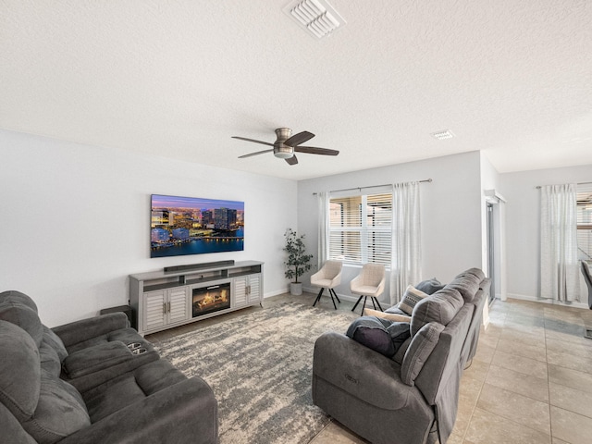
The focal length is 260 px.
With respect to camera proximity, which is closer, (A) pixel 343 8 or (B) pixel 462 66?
(A) pixel 343 8

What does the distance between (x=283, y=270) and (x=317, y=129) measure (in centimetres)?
364

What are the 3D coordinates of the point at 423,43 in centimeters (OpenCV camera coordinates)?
(76, -107, 158)

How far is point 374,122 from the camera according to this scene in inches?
108

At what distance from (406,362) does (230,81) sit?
2.30m

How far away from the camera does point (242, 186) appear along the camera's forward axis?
5137 mm

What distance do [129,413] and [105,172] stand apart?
3.34 metres

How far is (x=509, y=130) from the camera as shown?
299 cm

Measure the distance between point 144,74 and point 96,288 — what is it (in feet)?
9.60

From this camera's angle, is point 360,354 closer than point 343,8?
No

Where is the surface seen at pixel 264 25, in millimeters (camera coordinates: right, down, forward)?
(-175, -1076, 1445)

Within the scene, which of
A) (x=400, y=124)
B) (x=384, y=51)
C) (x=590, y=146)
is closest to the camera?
(x=384, y=51)

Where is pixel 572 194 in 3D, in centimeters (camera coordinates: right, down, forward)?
(488, -48, 467)

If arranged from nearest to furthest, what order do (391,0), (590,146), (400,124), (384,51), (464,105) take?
(391,0) → (384,51) → (464,105) → (400,124) → (590,146)

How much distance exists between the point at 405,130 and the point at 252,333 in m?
3.20

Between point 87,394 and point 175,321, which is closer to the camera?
point 87,394

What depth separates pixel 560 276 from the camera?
4.76 m

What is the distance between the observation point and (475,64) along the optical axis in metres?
1.77

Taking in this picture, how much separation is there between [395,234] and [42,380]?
4459 millimetres

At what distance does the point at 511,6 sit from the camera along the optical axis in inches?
51.5

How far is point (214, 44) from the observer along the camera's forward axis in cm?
160

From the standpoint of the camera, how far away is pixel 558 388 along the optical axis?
239 cm

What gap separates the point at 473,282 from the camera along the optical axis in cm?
241
